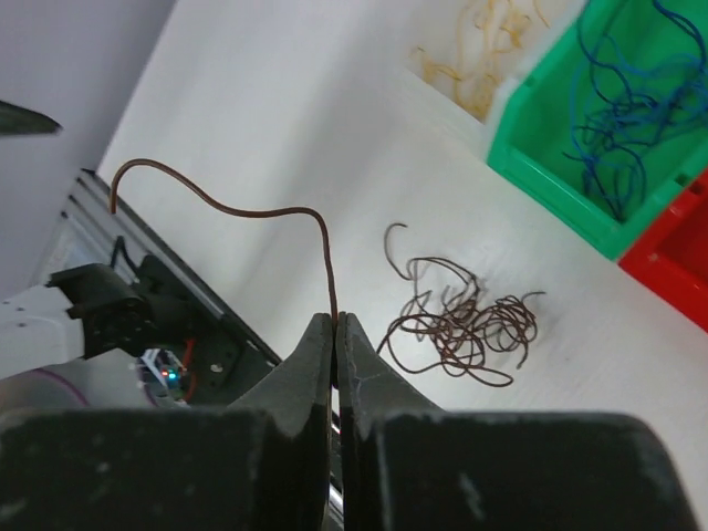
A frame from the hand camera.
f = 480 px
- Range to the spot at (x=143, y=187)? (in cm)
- approximately 63 centimeters
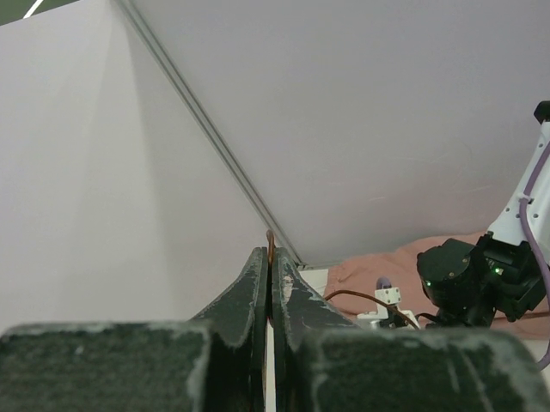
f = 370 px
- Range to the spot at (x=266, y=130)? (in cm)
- approximately 101 centimeters
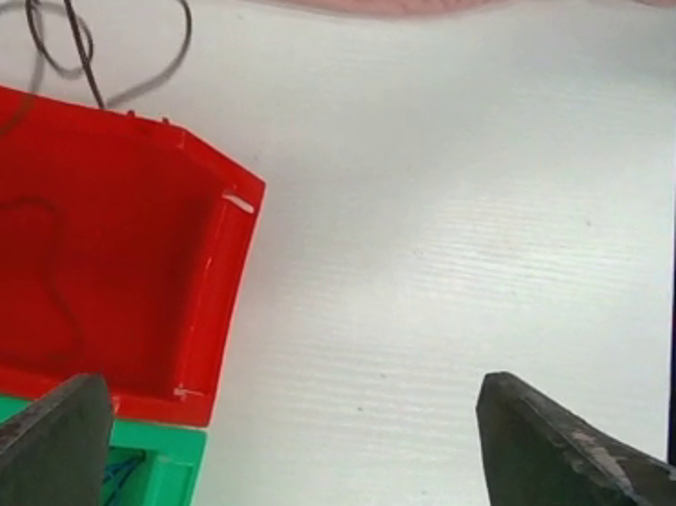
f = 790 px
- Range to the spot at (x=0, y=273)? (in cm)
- approximately 37 centimeters
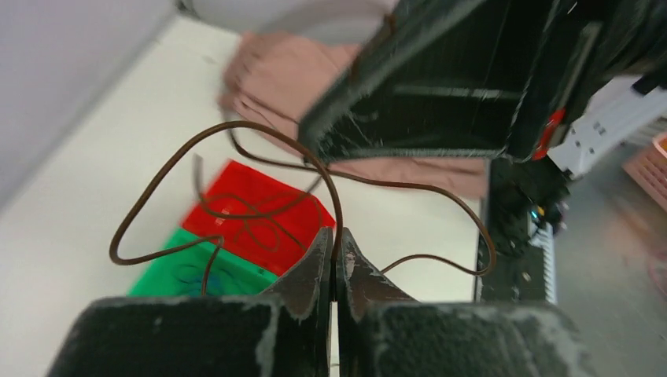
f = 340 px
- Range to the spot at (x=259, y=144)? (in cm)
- approximately 61 centimeters
